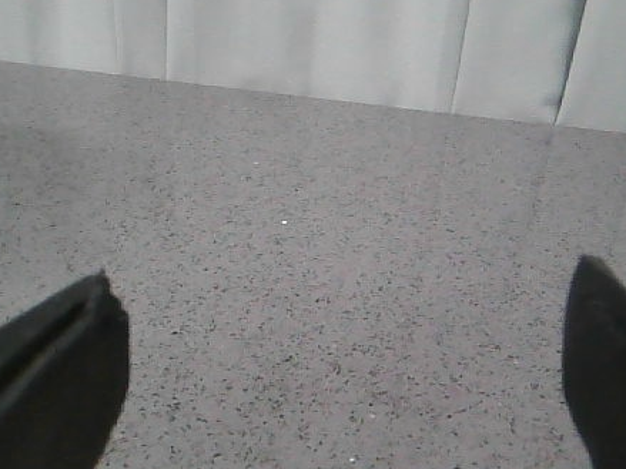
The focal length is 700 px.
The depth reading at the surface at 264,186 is 59.1 cm.
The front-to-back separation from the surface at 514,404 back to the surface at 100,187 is 18.9 cm.
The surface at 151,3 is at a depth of 76.4 cm.
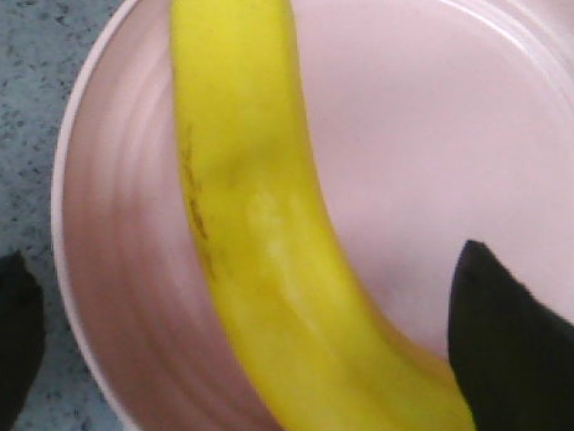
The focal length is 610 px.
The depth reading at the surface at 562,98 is 21.3 cm.
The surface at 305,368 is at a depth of 14.7 cm.
